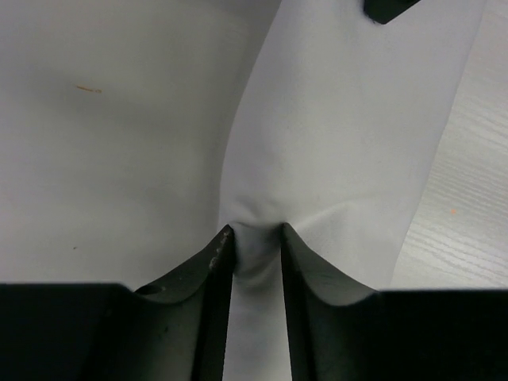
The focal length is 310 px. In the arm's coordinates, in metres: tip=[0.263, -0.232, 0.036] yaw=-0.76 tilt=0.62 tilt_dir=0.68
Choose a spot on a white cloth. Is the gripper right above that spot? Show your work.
White cloth: at (112, 182)
Going straight down, the gripper lands at: (254, 230)
Offset right in the image ~ -0.073 m
Offset up in the image ~ 0.019 m
Image right, in the arm's axes = (cos(yaw), sin(yaw)) = (cos(-0.76), sin(-0.76)) = (0.725, -0.689)
Image up, in the arm's axes = (-sin(yaw), cos(yaw)) = (0.689, 0.725)
Move = offset right * image right + offset up * image up = -0.073 * (0.725, -0.689) + 0.019 * (0.689, 0.725) = (-0.040, 0.064) m
Target = tip + move = (0.263, -0.232) + (-0.040, 0.064) = (0.223, -0.168) m
Length of the move = sqrt((-0.040)**2 + 0.064**2) = 0.075 m
Lined up (within 0.02 m)? 0.075 >= 0.02, so no
